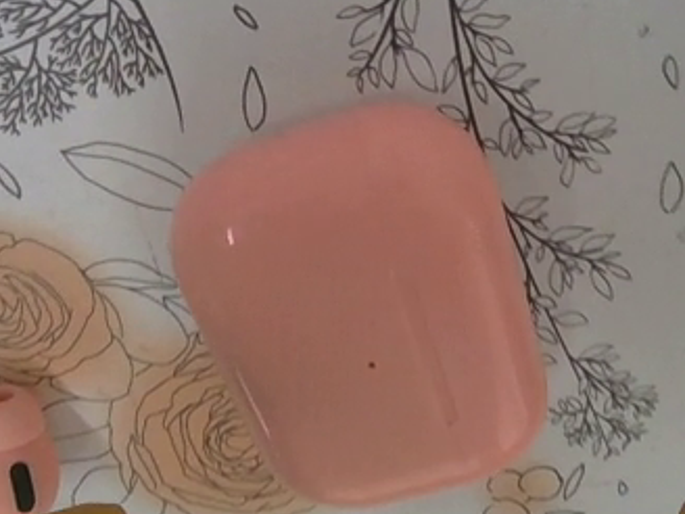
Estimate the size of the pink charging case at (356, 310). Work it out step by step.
Actual size: about 4.4 cm
Opposite edges: (212, 353), (519, 262)
Size in the image = sqrt((519 - 212)^2 + (353 - 262)^2) = 320 px
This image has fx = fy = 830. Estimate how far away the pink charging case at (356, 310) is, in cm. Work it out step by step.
Depth = focal length * actual size / size in the image = 830 * 4.4 / 320 = 11.4 cm
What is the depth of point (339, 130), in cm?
10.6
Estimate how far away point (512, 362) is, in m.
0.114
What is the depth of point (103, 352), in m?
0.130
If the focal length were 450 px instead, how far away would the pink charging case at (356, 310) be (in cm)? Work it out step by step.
Depth = focal length * actual size / size in the image = 450 * 4.4 / 320 = 6.2 cm
